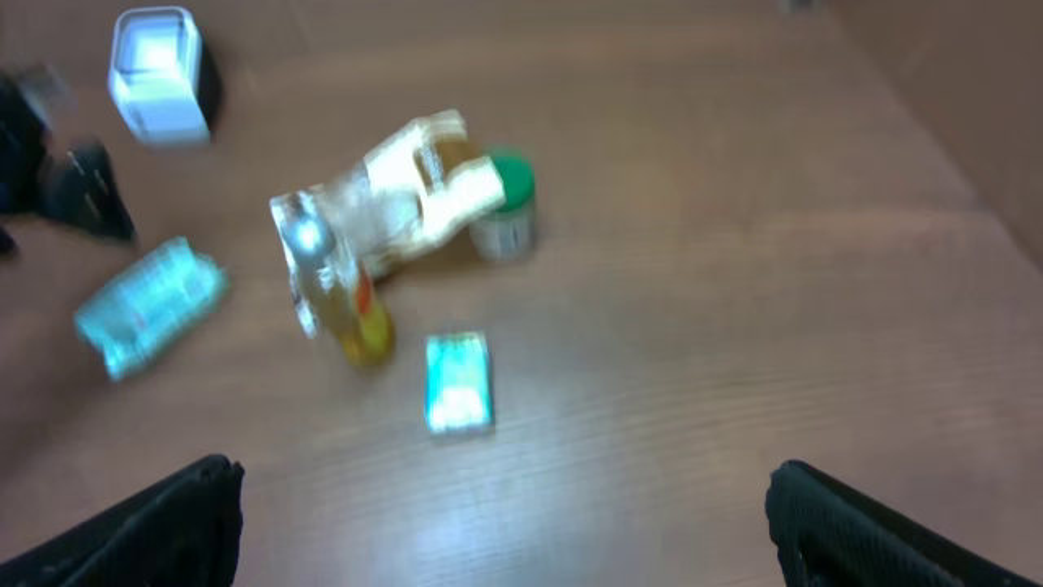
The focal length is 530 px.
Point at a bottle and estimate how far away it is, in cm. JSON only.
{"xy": [331, 279], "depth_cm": 37.3}
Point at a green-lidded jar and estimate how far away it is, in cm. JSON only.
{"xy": [506, 229], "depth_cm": 48.0}
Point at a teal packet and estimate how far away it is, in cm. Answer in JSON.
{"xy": [168, 291], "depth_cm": 49.4}
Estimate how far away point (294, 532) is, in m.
0.402
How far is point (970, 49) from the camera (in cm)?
53.8
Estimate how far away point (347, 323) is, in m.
0.412
